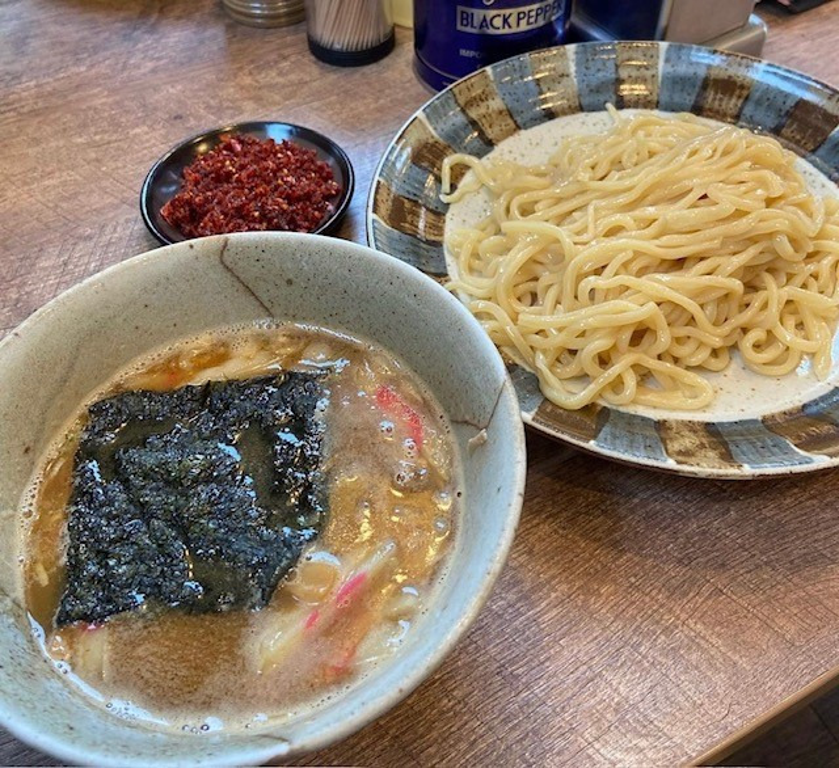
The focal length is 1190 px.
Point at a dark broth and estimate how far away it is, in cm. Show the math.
Position in the image: (327, 578)
Edge pixels: (102, 696), (437, 405)
Apparent size = √((437 - 102)² + (696 - 405)²) = 444 px
Real size ≈ 12.4 cm
Distance from the camera = focal length × real size / apparent size = 1190 × 12.4 / 444 = 33.2 cm
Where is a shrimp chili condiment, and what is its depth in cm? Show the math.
Position in the image: (253, 189)
Edge pixels: (163, 207), (334, 180)
Apparent size = √((334 - 163)² + (207 - 180)²) = 173 px
Real size ≈ 7.2 cm
Distance from the camera = focal length × real size / apparent size = 1190 × 7.2 / 173 = 49.5 cm
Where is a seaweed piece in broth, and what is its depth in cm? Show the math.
Position in the image: (193, 496)
Edge pixels: (57, 616), (327, 396)
Apparent size = √((327 - 57)² + (616 - 396)²) = 348 px
Real size ≈ 10.1 cm
Distance from the camera = focal length × real size / apparent size = 1190 × 10.1 / 348 = 34.5 cm
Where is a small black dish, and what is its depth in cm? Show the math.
Position in the image: (209, 140)
Edge pixels: (143, 185), (345, 156)
Apparent size = √((345 - 143)² + (185 - 156)²) = 204 px
Real size ≈ 8.8 cm
Distance from the camera = focal length × real size / apparent size = 1190 × 8.8 / 204 = 51.3 cm
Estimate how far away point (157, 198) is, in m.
0.50
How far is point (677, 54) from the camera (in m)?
0.54
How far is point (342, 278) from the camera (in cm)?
36.7
